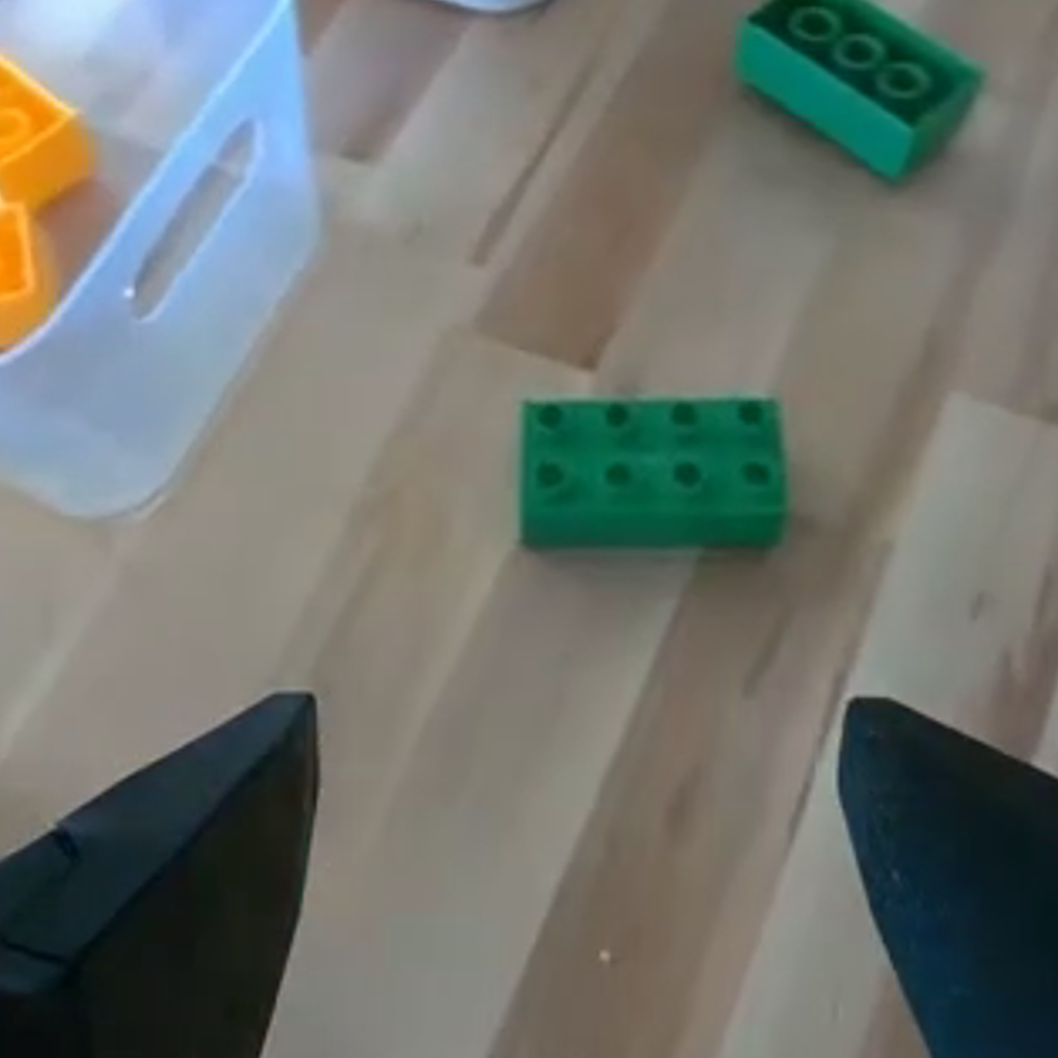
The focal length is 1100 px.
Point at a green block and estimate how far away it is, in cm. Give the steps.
Location: (651, 473)
Opposite edges: (523, 473), (783, 473)
Apparent size = 783 - 523 = 260 px
Real size ≈ 6.2 cm
Distance from the camera = focal length · real size / apparent size = 1100 · 6.2 / 260 = 26.2 cm
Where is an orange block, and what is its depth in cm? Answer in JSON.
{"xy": [1, 133], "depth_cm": 32.5}
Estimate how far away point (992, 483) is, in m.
0.28
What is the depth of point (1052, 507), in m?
0.27
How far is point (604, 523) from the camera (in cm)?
26.6
